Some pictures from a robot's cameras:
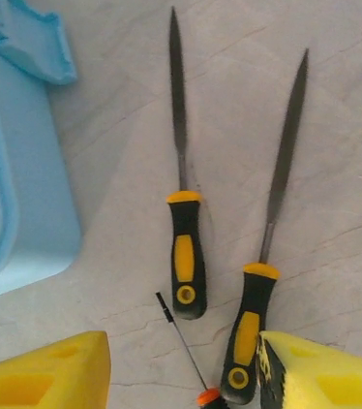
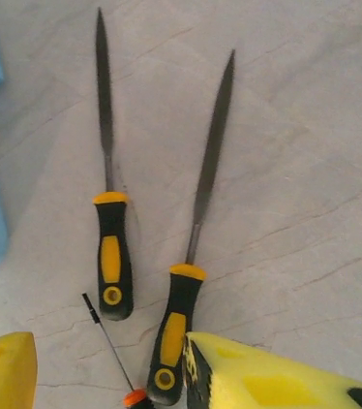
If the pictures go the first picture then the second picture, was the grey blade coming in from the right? yes
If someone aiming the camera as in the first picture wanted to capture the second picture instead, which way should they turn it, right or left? right
